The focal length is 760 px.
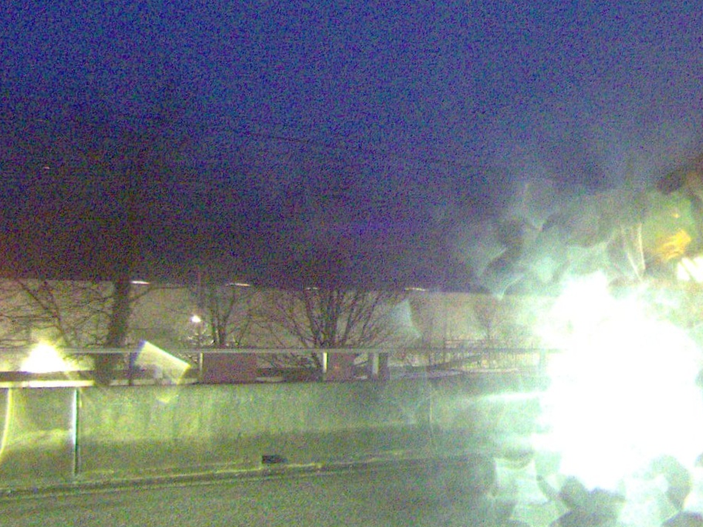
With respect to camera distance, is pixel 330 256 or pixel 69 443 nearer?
pixel 69 443

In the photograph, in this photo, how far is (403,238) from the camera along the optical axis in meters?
30.4

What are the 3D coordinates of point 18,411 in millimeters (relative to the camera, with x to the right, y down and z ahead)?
(-2870, 1274, 7340)

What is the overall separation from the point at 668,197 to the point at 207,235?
1687 centimetres

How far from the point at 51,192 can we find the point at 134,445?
834 inches

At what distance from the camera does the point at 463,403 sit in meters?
8.68

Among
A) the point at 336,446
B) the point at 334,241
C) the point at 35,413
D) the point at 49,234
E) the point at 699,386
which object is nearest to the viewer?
the point at 699,386

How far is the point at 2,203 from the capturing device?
28.8 m

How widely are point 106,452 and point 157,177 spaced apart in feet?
89.2

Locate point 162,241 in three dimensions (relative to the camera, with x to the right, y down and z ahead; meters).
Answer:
(-6.58, -0.72, 29.37)

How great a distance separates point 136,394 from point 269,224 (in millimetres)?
23200

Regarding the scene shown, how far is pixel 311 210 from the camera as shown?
98.5ft

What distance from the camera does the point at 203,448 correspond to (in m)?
7.68

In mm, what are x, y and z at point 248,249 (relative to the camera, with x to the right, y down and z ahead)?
(-4290, -516, 34588)

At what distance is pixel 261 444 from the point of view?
25.9 feet

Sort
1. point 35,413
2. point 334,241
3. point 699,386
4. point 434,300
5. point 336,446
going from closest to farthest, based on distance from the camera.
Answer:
point 699,386, point 35,413, point 336,446, point 334,241, point 434,300

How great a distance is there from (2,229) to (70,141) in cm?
390

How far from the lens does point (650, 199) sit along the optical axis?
1018 inches

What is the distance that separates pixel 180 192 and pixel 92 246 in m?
5.66

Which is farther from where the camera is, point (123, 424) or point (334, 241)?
point (334, 241)

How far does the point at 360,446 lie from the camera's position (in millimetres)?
8164

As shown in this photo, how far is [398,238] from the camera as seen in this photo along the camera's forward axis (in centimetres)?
3081

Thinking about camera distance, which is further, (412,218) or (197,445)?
(412,218)
